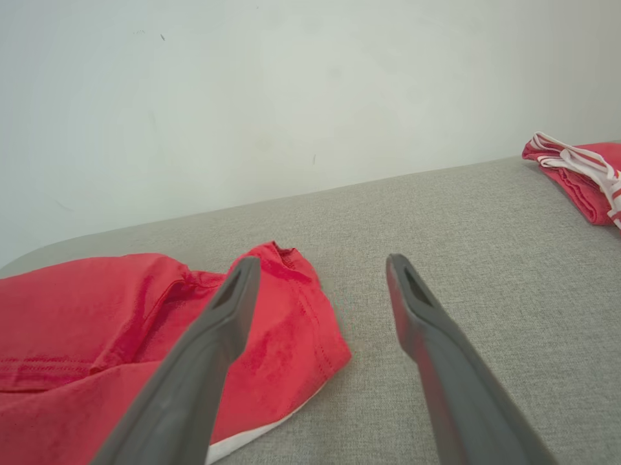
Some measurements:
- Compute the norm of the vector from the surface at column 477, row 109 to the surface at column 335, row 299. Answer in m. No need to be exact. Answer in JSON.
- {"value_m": 0.44}
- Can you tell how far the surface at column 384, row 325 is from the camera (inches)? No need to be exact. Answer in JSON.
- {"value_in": 8}
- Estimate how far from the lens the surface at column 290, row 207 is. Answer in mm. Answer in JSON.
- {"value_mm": 408}
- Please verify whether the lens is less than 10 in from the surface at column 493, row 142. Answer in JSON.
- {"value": false}
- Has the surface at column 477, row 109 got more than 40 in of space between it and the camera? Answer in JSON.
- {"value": false}
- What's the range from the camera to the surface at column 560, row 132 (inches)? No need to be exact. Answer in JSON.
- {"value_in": 19}
